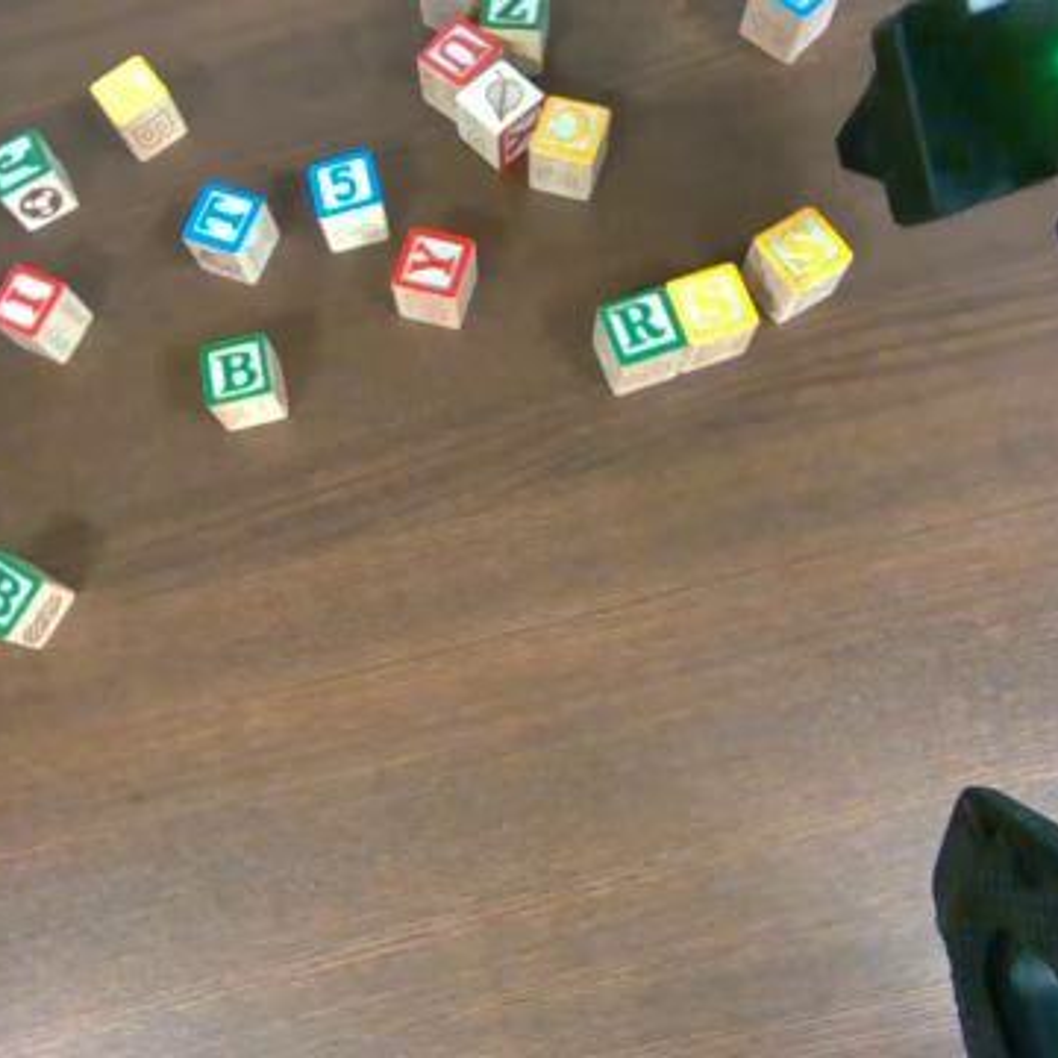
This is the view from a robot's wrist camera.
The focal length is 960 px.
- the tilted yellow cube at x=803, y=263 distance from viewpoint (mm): 394
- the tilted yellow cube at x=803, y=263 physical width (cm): 3.7
